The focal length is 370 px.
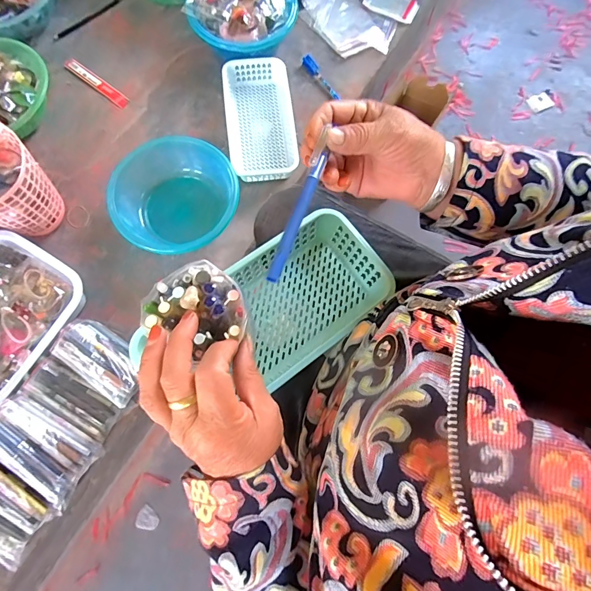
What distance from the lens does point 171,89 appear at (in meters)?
0.81

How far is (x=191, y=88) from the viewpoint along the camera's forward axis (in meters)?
0.81

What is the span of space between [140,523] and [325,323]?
0.65 metres

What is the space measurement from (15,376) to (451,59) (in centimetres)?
132.5

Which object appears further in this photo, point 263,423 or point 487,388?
point 263,423

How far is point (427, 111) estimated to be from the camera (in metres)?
0.89

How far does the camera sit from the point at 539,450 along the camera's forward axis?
0.13 m

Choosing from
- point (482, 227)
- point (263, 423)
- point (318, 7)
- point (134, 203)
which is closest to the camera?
point (263, 423)

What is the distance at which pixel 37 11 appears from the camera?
0.79 m

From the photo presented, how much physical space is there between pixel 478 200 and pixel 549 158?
2.77 inches

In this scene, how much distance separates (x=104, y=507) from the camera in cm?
76.3

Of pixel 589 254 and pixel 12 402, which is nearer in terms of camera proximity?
pixel 589 254

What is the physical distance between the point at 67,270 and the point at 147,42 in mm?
566

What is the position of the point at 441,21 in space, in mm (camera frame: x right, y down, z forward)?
(440, -826, 1117)

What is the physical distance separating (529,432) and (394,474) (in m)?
0.08

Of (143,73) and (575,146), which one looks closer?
(143,73)

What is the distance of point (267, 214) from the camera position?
480mm

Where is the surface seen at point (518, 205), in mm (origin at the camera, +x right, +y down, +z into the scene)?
(190, -76, 315)

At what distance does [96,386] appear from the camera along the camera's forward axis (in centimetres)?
61.1

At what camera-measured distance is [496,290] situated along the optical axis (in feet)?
0.58

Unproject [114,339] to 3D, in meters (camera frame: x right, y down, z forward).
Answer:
(-0.312, 0.077, 0.637)

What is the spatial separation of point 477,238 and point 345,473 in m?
0.25

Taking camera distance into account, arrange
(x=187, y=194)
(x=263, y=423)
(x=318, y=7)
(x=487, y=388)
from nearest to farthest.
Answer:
(x=487, y=388), (x=263, y=423), (x=187, y=194), (x=318, y=7)
